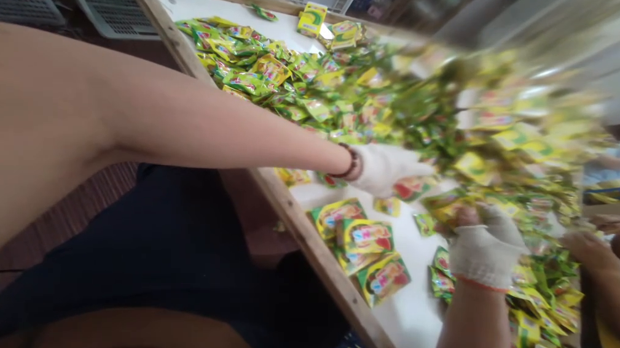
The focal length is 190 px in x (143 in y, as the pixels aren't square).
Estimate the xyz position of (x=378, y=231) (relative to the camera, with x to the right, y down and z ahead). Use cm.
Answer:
(9.9, 11.0, 28.2)

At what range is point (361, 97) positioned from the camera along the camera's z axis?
371mm

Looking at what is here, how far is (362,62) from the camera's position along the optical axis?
0.472 metres

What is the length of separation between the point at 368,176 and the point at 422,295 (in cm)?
29.3

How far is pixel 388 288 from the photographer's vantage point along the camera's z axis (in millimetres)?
273

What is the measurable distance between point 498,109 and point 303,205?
0.512 m

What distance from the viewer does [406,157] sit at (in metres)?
0.260

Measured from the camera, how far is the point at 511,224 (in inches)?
9.18

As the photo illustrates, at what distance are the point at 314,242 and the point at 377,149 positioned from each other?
0.176 meters

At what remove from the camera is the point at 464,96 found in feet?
1.412

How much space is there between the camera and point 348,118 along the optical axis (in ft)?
1.167

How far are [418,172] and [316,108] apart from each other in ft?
0.696

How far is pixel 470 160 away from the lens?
45.4 centimetres

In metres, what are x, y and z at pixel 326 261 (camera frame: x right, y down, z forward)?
(0.021, 0.141, 0.243)

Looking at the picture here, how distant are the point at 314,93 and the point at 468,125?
0.366m

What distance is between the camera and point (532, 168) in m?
0.424

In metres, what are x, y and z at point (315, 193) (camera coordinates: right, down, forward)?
(0.008, 0.040, 0.302)
